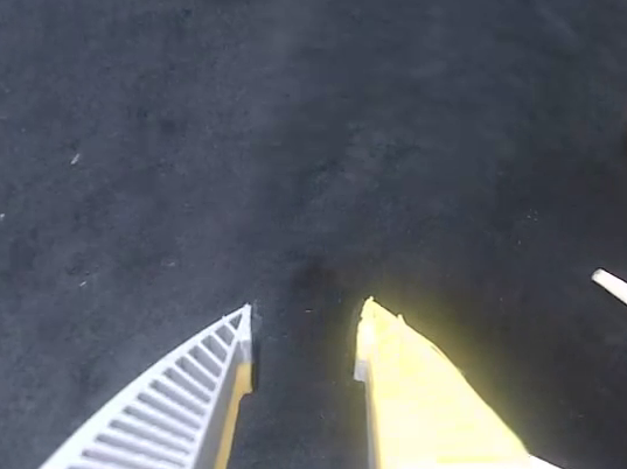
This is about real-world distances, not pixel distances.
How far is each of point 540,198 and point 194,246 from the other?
0.330ft

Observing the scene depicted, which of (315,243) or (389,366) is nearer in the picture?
(389,366)

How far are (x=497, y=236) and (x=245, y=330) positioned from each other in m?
0.080

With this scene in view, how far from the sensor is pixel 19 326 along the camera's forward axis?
6.05 inches

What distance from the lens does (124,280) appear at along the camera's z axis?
6.04 inches

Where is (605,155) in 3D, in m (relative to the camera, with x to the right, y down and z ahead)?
(0.084, -0.023, 0.154)

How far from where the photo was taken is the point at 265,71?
0.153 metres

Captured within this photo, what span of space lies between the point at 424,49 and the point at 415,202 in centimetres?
4.4

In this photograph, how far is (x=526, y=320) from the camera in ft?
0.506

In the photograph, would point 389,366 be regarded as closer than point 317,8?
Yes

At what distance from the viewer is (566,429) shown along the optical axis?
15.5 centimetres

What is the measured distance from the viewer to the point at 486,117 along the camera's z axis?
154 millimetres

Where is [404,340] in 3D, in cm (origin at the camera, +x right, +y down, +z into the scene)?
(2.0, 2.3, 11.5)

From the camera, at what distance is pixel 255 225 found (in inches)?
6.03

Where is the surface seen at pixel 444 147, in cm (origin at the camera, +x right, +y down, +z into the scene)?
(3.8, -2.5, 15.4)

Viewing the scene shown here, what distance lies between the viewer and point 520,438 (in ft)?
0.508

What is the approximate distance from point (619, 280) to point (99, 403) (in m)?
0.155

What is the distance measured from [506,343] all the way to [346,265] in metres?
0.052

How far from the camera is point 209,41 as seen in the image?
6.01 inches

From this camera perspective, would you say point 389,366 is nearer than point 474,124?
Yes

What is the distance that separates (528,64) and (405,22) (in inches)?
1.46
